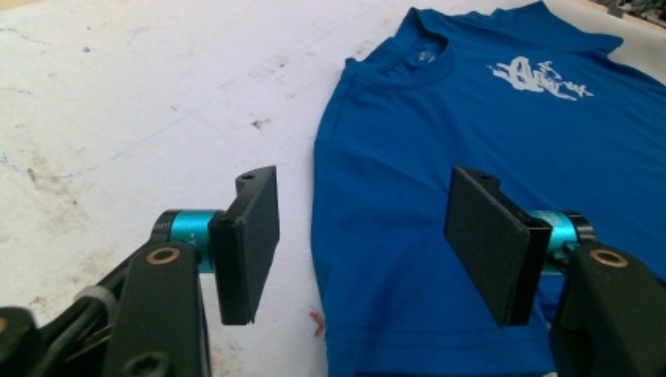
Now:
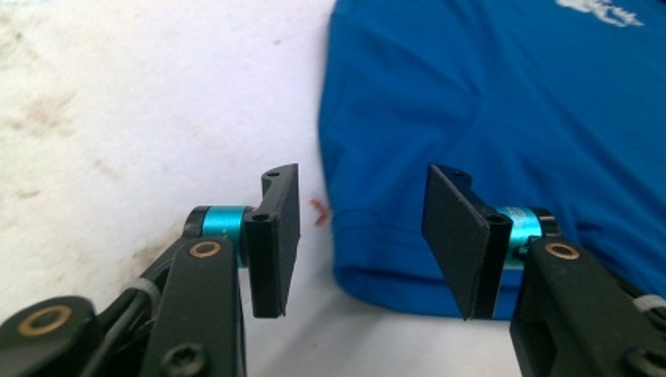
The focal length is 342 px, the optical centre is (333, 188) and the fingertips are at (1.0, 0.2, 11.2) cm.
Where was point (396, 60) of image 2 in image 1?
[373, 172]
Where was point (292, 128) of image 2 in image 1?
[288, 245]
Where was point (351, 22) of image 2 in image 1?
[331, 145]
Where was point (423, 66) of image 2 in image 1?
[396, 173]
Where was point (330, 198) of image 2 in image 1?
[325, 309]
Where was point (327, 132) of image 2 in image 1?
[318, 250]
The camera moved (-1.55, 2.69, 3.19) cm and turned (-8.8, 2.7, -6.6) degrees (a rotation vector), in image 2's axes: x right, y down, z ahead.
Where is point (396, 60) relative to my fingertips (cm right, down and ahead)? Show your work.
Match in image 1: (373, 172)
Lens distortion: small
Without the rotation = (373, 172) rotated by (8.8, -2.7, 6.6) degrees = (362, 123)
Disparity in y = 123 - 60 = 63 px
Pixels from centre = 123 - 188 = -65 px
Depth = (focal length * move down - pixels from centre * move ahead) / disparity = (342 * 2.69 - (-65) * 3.19) / 63 = (919.98 - (-207.35)) / 63 = 1127.33 / 63 = 17.9 cm
Right of the camera = (x - centre x) * depth / focal length = (396 - 333) * 17.9 / 342 = 3.3 cm
Down from the camera = (y - centre y) * depth / focal length = (60 - 188) * 17.9 / 342 = -6.7 cm
Offset = (right, down, depth) - fingertips = (3.3, -6.7, 17.9) - (1.0, 0.2, 11.2) = (2.3, -6.9, 6.7) cm
If I closed now, would that point be between the fingertips? no
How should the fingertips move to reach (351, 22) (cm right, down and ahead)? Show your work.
Match in image 1: (331, 145)
Lens distortion: small
Without the rotation = (331, 145) rotated by (8.8, -2.7, 6.6) degrees = (323, 89)
Disparity in y = 89 - 22 = 67 px
Pixels from centre = 89 - 188 = -99 px
Depth = (focal length * move down - pixels from centre * move ahead) / disparity = (342 * 2.69 - (-99) * 3.19) / 67 = (919.98 - (-315.81)) / 67 = 1235.79 / 67 = 18.4 cm
Right of the camera = (x - centre x) * depth / focal length = (351 - 333) * 18.4 / 342 = 1.0 cm
Down from the camera = (y - centre y) * depth / focal length = (22 - 188) * 18.4 / 342 = -8.9 cm
Offset = (right, down, depth) - fingertips = (1.0, -8.9, 18.4) - (1.0, 0.2, 11.2) = (0.0, -9.1, 7.2) cm
If I closed now, would that point be between the fingertips? no
